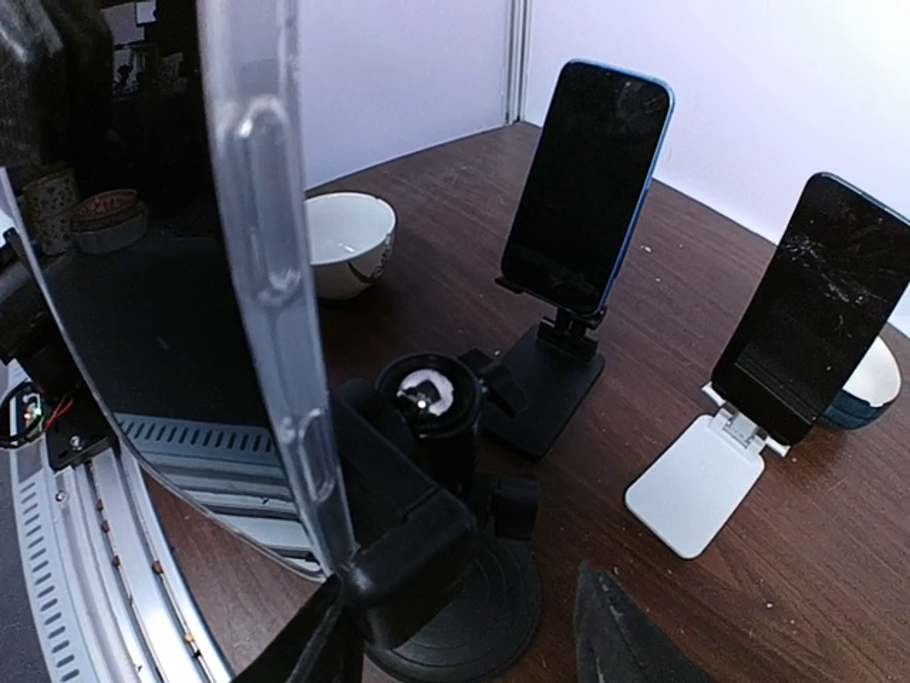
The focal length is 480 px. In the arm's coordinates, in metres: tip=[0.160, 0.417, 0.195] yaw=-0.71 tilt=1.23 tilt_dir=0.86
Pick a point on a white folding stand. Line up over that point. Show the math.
White folding stand: pixel (693, 487)
Spot straight below the gripper: (469, 597)
Gap right in the image ≈ 0.154 m
Gap up in the image ≈ 0.115 m
Image right, in the arm's axes = (cos(yaw), sin(yaw)) = (cos(-0.71), sin(-0.71)) = (0.758, -0.652)
Image up, in the arm's axes = (-sin(yaw), cos(yaw)) = (0.652, 0.758)
Move = gap right · image right + gap up · image up = 0.154 · (0.758, -0.652) + 0.115 · (0.652, 0.758) = (0.192, -0.013) m
Goal = tip + move = (0.160, 0.417) + (0.192, -0.013) = (0.352, 0.404) m
Distance to move = √(0.192² + (-0.013)²) = 0.192 m
Lined up before moving (within 0.02 m)? 0.192 ≥ 0.02, so no
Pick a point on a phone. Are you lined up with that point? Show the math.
Phone: pixel (607, 117)
Spot straight below the gripper: (469, 597)
Gap right in the image ≈ 0.080 m
Gap up in the image ≈ 0.234 m
Image right, in the arm's axes = (cos(yaw), sin(yaw)) = (cos(-0.71), sin(-0.71)) = (0.758, -0.652)
Image up, in the arm's axes = (-sin(yaw), cos(yaw)) = (0.652, 0.758)
Move = gap right · image right + gap up · image up = 0.080 · (0.758, -0.652) + 0.234 · (0.652, 0.758) = (0.213, 0.125) m
Goal = tip + move = (0.160, 0.417) + (0.213, 0.125) = (0.373, 0.542) m
Distance to move = √(0.213² + 0.125²) = 0.247 m
Lined up (within 0.02 m)? 0.247 ≥ 0.02, so no
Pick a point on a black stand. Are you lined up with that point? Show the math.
Black stand: pixel (555, 362)
Spot straight below the gripper: (469, 597)
Gap right in the image ≈ 0.069 m
Gap up in the image ≈ 0.231 m
Image right, in the arm's axes = (cos(yaw), sin(yaw)) = (cos(-0.71), sin(-0.71)) = (0.758, -0.652)
Image up, in the arm's axes = (-sin(yaw), cos(yaw)) = (0.652, 0.758)
Move = gap right · image right + gap up · image up = 0.069 · (0.758, -0.652) + 0.231 · (0.652, 0.758) = (0.203, 0.130) m
Goal = tip + move = (0.160, 0.417) + (0.203, 0.130) = (0.363, 0.547) m
Distance to move = √(0.203² + 0.130²) = 0.241 m
Lined up (within 0.02 m)? 0.241 ≥ 0.02, so no
